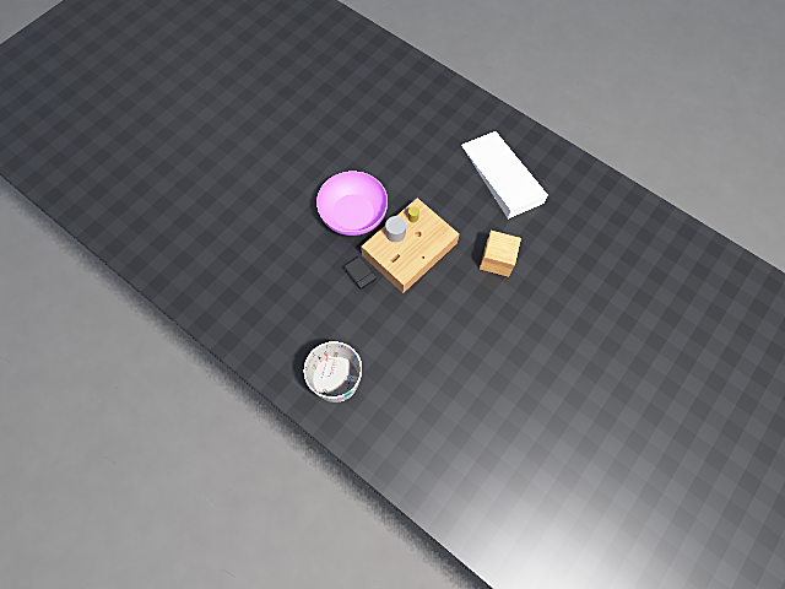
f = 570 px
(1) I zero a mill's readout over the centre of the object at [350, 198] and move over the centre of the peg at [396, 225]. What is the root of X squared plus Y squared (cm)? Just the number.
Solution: 7
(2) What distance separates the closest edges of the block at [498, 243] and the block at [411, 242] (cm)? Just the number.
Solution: 4
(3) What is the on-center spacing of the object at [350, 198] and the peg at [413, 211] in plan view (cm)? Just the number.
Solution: 8
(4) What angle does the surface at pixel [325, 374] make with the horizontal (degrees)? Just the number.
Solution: 0
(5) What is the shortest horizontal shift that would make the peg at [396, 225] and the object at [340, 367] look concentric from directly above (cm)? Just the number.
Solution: 20
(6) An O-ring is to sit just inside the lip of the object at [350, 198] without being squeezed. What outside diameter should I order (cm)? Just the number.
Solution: 9
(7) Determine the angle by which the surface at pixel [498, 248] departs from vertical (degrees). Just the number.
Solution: 90
